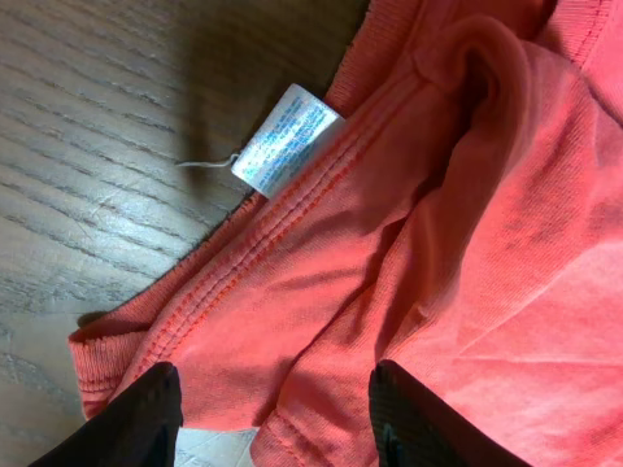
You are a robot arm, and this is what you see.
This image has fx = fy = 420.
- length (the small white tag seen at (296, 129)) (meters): 0.03
